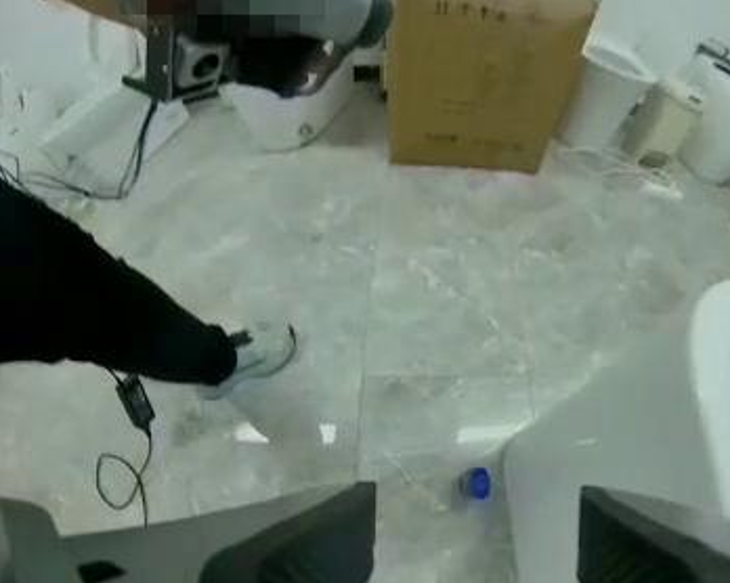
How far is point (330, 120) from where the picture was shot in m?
1.364

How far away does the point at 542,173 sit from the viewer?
1041 millimetres

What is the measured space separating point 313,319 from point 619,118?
1.339 metres

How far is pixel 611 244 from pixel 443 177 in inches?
24.59

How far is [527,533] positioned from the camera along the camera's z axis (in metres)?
0.402

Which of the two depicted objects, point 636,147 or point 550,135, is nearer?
point 550,135

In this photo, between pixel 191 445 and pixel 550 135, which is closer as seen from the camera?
pixel 191 445

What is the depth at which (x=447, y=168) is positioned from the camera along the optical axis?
1.096 m

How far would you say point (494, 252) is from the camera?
0.869m

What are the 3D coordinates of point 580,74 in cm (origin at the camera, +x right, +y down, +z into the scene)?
(71.0, -84.5, 88.5)

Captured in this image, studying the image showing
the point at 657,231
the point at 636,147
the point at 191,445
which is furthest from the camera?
the point at 636,147

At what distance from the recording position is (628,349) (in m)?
0.635

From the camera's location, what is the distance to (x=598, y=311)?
2.332 feet

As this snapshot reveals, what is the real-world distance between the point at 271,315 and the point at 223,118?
1.253 m

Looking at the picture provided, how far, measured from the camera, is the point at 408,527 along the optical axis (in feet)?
1.782

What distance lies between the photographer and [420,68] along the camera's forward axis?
828 millimetres

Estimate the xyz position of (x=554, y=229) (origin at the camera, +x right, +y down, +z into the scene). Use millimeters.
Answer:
(590, -217, 888)

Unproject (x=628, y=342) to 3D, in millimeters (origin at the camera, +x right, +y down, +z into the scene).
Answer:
(695, 126, 645)

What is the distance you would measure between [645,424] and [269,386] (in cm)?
75.9

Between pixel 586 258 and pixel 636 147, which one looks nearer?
pixel 586 258

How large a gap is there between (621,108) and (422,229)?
934mm

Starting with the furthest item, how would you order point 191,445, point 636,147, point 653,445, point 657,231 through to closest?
point 636,147, point 657,231, point 191,445, point 653,445

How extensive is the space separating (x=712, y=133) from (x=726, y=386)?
1739 millimetres
